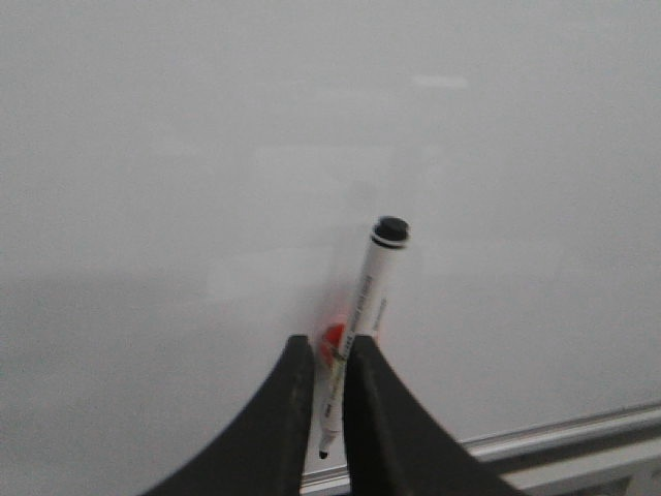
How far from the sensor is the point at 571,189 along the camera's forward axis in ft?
0.796

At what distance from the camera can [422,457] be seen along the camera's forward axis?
0.070 metres

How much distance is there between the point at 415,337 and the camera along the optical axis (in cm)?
26.0

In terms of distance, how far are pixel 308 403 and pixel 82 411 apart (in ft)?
0.588

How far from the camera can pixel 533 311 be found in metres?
0.273

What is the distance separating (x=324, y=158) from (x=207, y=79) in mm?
54

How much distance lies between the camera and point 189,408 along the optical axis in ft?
0.801

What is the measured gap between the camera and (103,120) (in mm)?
177

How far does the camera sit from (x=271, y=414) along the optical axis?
8.0cm

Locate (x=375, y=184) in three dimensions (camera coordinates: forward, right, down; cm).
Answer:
(21.6, 1.9, -1.8)

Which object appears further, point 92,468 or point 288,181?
point 92,468

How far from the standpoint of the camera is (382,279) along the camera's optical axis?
0.213 metres

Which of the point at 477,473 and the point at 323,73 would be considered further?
the point at 323,73

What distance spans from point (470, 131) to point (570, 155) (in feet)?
0.178

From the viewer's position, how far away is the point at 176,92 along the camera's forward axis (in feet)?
0.589

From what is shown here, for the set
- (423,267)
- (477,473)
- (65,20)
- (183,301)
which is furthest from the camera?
(423,267)

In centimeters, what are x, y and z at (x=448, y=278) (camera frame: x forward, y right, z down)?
(24.7, 5.7, 2.5)

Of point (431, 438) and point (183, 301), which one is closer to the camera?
point (431, 438)

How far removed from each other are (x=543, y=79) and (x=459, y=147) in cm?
4.4

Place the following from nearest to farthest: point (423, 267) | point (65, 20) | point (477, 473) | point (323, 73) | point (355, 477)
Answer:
point (477, 473) → point (355, 477) → point (65, 20) → point (323, 73) → point (423, 267)

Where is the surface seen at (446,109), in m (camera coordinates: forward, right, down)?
(0.208, 0.047, -0.048)

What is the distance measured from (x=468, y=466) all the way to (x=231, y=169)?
150mm

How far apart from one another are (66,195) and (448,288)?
0.171m
